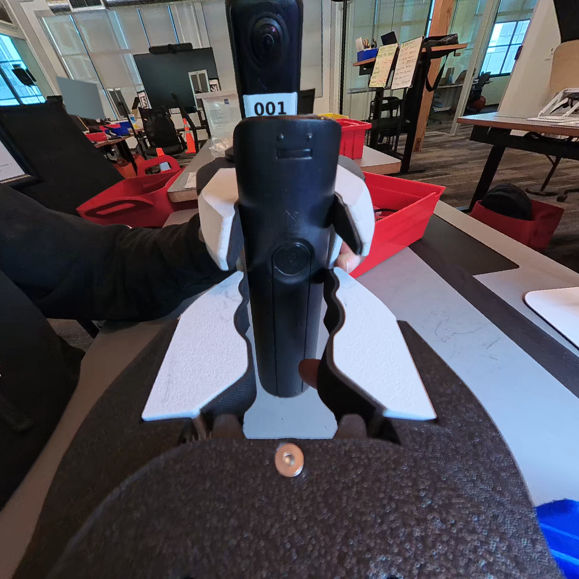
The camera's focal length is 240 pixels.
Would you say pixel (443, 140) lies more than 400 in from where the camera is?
no
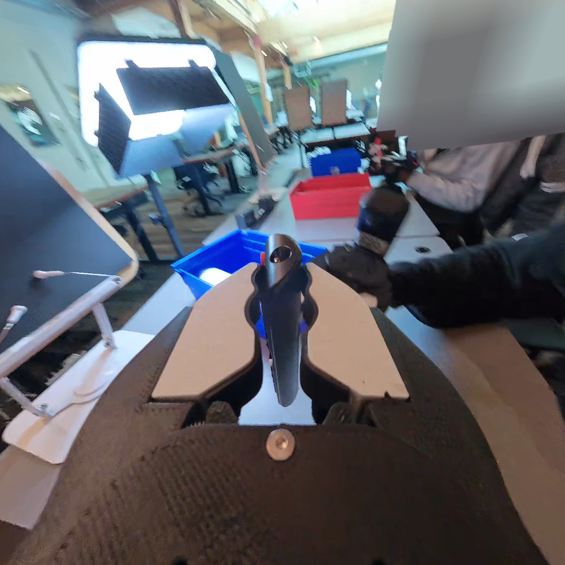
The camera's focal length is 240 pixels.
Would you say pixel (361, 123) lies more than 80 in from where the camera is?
yes
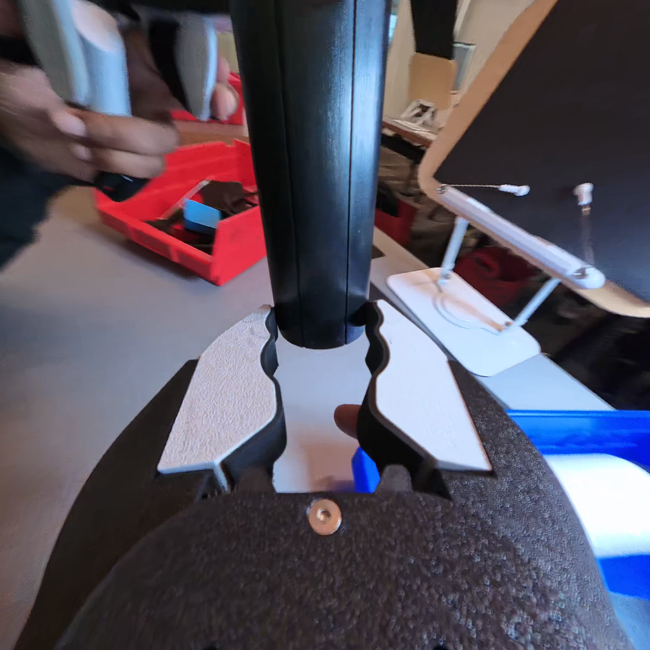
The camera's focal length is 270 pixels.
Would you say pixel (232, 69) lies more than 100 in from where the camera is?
yes
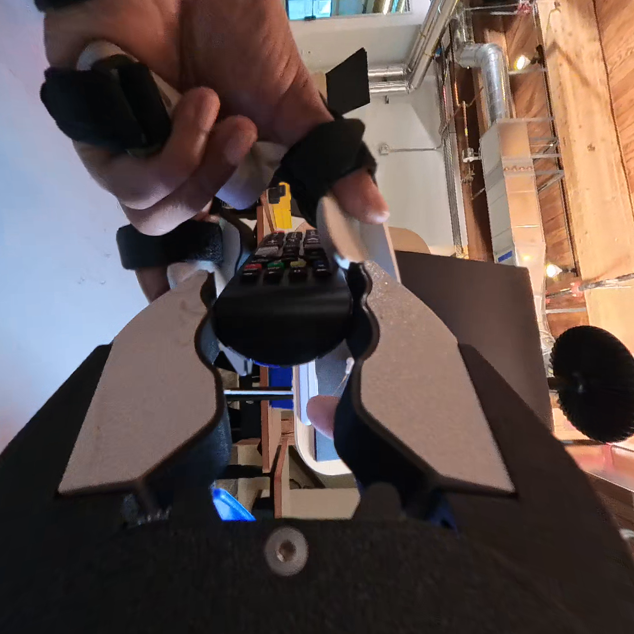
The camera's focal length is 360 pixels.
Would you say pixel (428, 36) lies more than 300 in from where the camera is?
no
